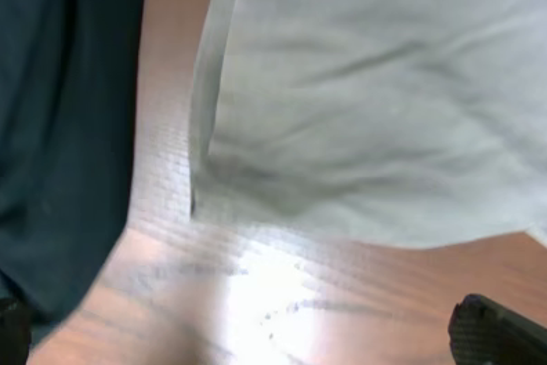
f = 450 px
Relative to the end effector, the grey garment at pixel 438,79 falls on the right.
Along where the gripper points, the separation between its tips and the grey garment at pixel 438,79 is 163 mm.
